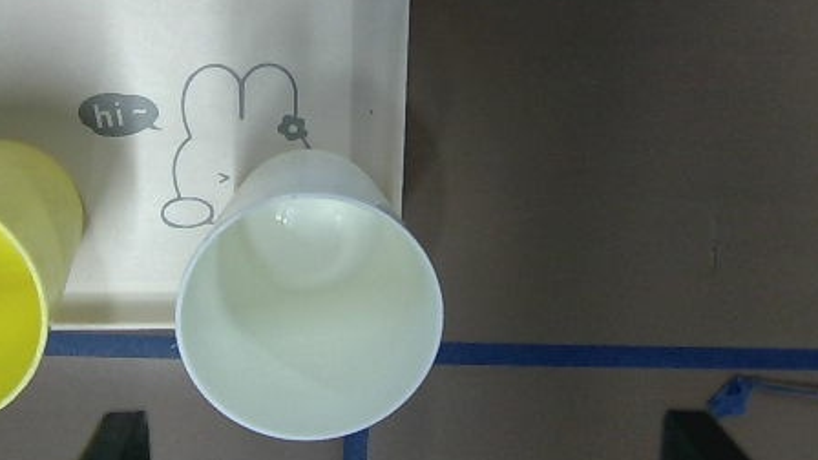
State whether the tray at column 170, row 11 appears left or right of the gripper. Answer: left
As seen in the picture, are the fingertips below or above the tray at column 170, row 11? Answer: below
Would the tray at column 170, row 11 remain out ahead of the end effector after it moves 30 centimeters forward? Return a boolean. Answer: false
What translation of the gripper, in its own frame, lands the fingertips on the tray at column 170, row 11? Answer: 7.4 centimeters to the left, 8.3 centimeters up, 14.3 centimeters forward
